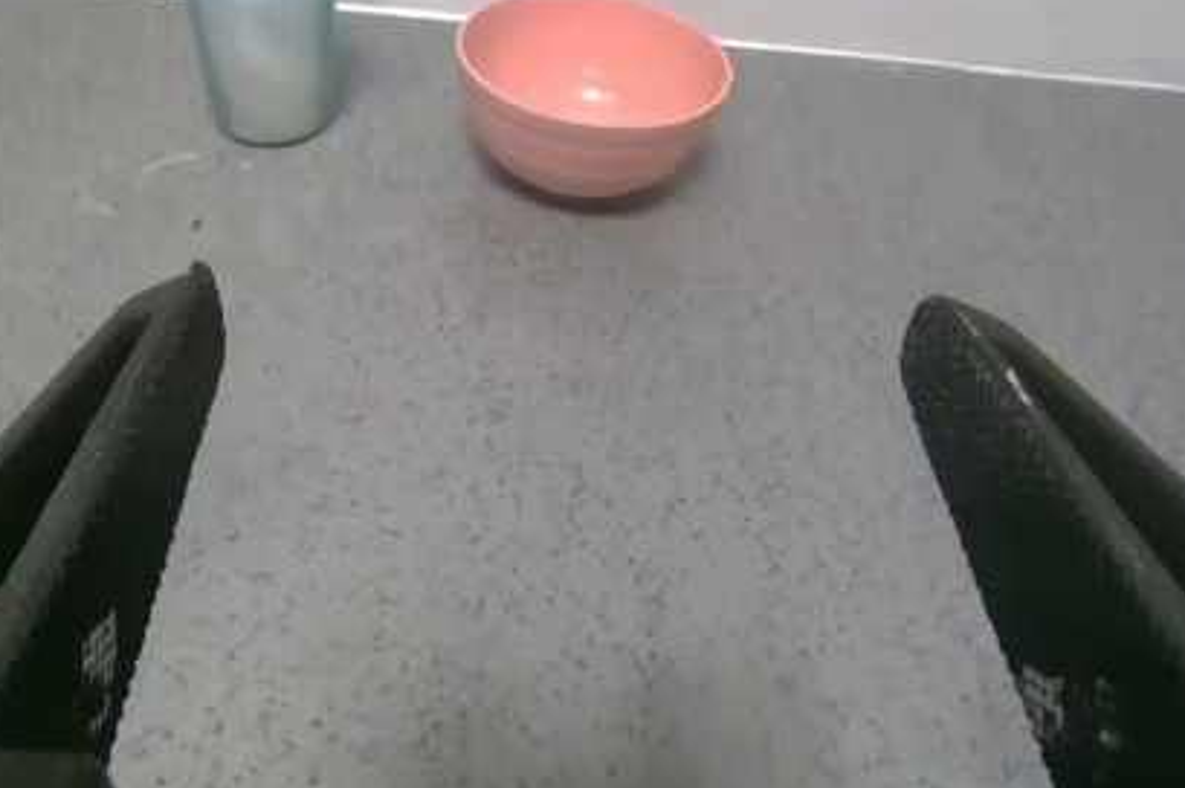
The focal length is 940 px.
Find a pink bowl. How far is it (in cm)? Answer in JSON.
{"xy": [595, 73], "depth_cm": 56.8}
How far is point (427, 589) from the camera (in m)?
0.349
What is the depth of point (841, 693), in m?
0.331
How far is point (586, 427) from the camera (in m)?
0.410
